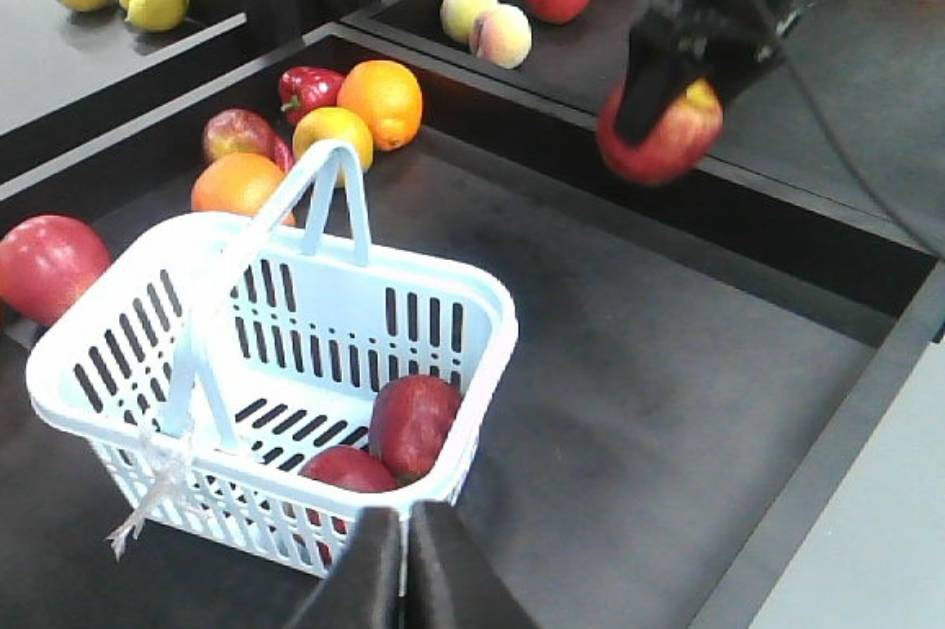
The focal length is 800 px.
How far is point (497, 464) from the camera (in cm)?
60.4
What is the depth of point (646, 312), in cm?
70.8
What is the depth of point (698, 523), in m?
0.560
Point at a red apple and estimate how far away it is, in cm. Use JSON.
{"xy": [49, 258], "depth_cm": 67.1}
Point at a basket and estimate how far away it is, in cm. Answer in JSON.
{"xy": [234, 345], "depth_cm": 65.0}
